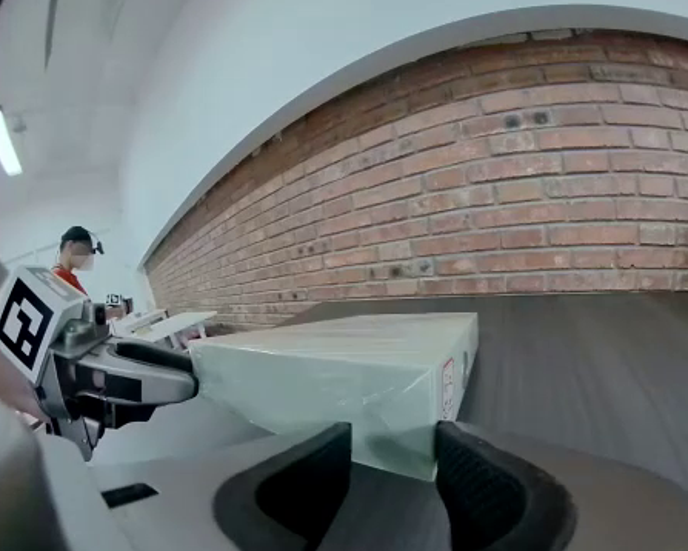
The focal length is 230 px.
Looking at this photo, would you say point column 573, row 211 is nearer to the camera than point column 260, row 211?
Yes
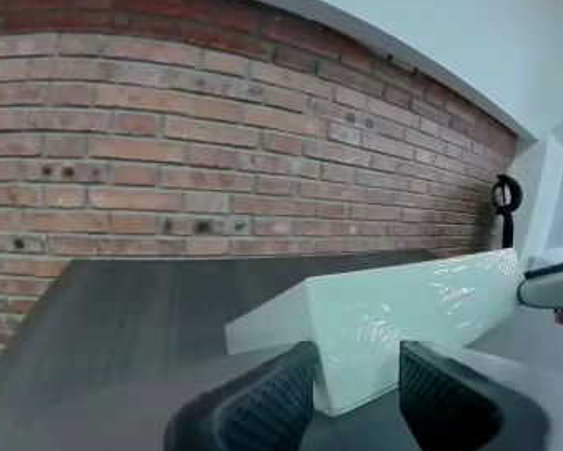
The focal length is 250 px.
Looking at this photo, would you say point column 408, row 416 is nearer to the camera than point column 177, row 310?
Yes
